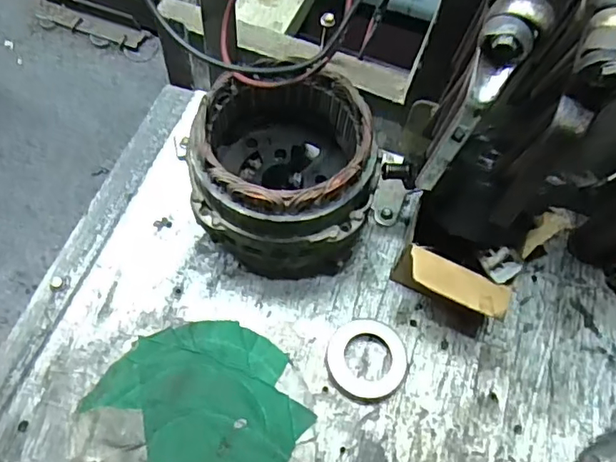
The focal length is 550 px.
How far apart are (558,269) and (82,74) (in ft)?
1.63

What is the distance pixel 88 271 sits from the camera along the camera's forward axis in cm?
43.4

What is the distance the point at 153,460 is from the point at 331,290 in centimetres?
17.8

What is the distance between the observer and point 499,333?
1.418ft

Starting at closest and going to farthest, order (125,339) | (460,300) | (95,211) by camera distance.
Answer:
1. (460,300)
2. (125,339)
3. (95,211)

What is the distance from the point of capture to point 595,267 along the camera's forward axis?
463 millimetres

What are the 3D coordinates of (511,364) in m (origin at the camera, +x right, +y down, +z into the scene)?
(0.154, 0.101, 0.422)

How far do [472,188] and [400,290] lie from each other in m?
0.12

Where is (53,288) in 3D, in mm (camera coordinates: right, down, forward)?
(-202, 45, 427)

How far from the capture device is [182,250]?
1.455 ft

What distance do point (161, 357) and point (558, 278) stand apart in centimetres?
32.2

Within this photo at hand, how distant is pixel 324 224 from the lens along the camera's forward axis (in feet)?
1.20

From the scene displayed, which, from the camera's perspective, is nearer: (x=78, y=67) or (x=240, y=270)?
(x=240, y=270)

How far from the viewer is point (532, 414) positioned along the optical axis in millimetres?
407

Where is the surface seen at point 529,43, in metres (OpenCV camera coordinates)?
(0.086, -0.073, 0.217)

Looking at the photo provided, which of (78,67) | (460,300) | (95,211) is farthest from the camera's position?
(78,67)

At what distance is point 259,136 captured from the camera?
43.9 centimetres

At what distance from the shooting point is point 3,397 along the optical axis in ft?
1.27

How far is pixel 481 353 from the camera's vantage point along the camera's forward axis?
1.392 feet

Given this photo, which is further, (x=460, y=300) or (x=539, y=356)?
(x=539, y=356)

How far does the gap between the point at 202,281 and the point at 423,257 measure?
173 mm

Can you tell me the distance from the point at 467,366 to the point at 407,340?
0.05 meters

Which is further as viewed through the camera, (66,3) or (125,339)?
(66,3)
